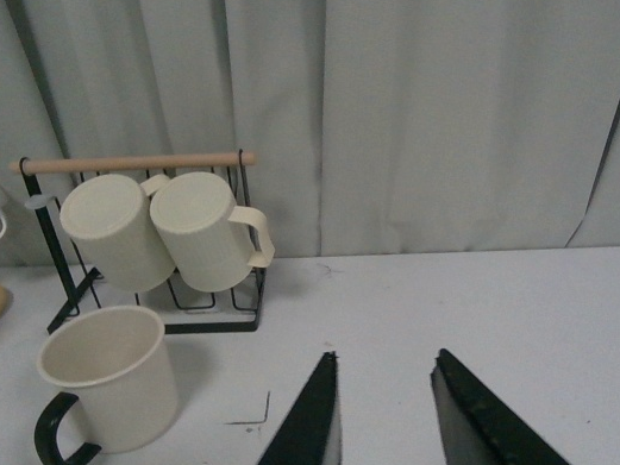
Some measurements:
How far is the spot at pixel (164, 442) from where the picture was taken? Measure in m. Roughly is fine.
That's 0.39m.
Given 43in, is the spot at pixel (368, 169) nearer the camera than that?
Yes.
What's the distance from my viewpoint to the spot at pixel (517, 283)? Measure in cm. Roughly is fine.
Its depth is about 57cm.
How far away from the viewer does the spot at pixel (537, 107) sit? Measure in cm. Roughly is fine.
51cm.
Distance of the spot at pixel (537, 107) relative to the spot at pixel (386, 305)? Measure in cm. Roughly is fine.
My estimate is 27cm.
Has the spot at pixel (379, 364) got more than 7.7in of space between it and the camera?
Yes.
